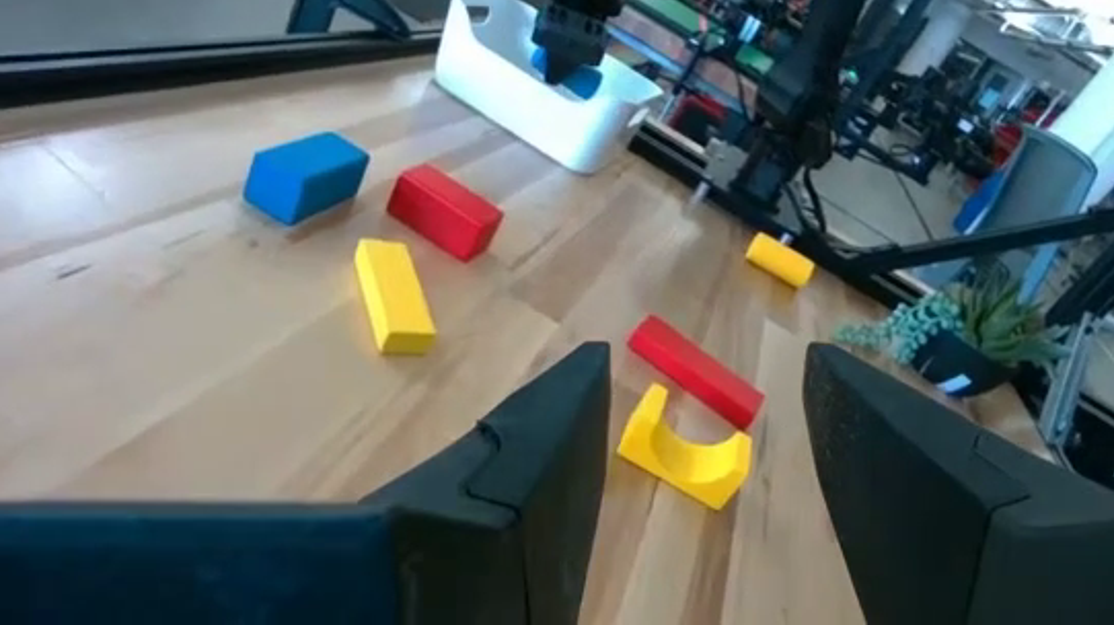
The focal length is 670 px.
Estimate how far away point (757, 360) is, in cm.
49.7
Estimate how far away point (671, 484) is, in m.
0.340
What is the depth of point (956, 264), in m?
0.770
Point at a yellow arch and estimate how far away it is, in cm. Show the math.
Position in the image: (706, 469)
Opposite edges: (631, 415), (743, 480)
Apparent size = √((743 - 631)² + (480 - 415)²) = 129 px
Real size ≈ 6.5 cm
Distance = focal length · real size / apparent size = 670 · 6.5 / 129 = 33.8 cm
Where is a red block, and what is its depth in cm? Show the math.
Position in the image: (660, 346)
Opposite edges: (638, 328), (755, 415)
Apparent size = √((755 - 638)² + (415 - 328)²) = 146 px
Real size ≈ 9.0 cm
Distance = focal length · real size / apparent size = 670 · 9.0 / 146 = 41.3 cm
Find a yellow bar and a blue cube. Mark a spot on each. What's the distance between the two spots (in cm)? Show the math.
Yellow bar: pixel (387, 272), depth ≈ 34.1 cm
Blue cube: pixel (305, 175), depth ≈ 34.6 cm
Gap in the image plane ≈ 6.8 cm
Depth gap = 34.6 - 34.1 = 0.5 cm
Distance = √(gap in the image plane² + depth gap²) = √(6.8² + 0.5²) = 6.8 cm
